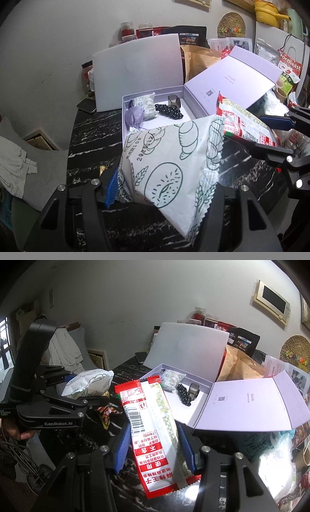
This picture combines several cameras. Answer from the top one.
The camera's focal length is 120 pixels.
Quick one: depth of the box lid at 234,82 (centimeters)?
27.9 cm

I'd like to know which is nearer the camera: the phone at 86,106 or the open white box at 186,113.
the open white box

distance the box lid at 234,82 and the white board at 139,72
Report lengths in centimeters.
30.9 cm

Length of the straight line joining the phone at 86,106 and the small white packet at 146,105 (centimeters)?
29.4 cm

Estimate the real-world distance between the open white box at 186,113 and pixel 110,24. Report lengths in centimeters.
52.9 cm

